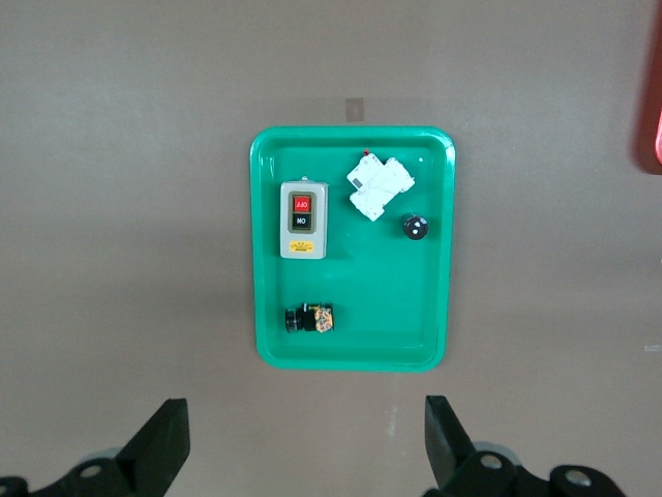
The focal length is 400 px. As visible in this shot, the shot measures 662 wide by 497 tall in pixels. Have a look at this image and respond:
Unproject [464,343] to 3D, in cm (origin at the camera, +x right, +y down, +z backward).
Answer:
(18.9, 13.0, -57.7)

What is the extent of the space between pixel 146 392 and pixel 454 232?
52.7 cm

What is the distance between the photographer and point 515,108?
0.513 m

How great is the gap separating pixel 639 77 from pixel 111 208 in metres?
0.722

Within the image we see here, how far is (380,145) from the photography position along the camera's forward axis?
0.524 metres

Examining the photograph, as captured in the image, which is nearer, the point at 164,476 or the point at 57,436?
the point at 164,476

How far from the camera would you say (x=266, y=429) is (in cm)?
62.3

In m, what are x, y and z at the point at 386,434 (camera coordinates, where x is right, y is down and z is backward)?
(0.080, 0.278, -0.612)

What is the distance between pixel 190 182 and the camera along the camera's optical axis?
1.825ft

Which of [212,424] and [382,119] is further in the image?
[212,424]

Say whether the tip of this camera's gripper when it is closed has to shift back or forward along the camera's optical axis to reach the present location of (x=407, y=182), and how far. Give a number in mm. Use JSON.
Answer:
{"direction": "forward", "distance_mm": 341}

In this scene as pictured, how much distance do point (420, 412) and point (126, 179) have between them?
1.791 ft

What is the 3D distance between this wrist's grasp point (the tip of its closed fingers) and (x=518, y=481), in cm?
8.7

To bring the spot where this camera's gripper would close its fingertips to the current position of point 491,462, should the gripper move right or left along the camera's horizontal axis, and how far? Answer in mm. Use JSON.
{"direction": "right", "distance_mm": 51}

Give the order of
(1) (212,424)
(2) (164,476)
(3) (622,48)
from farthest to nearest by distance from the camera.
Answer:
(1) (212,424), (3) (622,48), (2) (164,476)

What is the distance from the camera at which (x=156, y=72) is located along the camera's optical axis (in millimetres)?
531

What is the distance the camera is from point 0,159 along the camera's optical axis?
0.566 meters

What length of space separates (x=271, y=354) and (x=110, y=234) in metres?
0.291

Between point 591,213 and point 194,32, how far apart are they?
576 mm

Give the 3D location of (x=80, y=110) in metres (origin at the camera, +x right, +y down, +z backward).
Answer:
(-0.349, -0.196, -0.546)

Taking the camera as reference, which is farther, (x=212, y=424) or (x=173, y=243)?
(x=212, y=424)

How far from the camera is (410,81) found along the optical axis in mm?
514

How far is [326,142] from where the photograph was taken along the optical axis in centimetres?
52.4

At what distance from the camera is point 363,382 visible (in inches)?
23.54

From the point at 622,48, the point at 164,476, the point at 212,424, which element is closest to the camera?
the point at 164,476

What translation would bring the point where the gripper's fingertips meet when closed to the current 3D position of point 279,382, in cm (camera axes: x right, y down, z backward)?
(-7.2, 13.4, -44.2)

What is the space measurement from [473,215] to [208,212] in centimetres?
36.6
